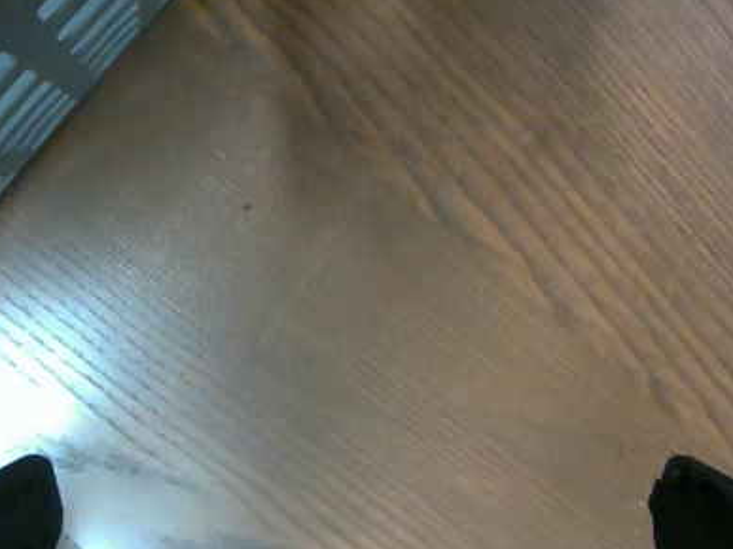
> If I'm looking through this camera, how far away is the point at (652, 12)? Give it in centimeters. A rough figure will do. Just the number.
34
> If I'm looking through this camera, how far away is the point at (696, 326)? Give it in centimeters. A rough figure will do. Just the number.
37
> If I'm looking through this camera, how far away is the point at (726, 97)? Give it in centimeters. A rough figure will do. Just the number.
36
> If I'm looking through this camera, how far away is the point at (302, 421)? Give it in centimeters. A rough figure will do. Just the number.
32
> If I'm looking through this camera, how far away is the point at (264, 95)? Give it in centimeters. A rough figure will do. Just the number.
29
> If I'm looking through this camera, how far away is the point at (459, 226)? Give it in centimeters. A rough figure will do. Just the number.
33
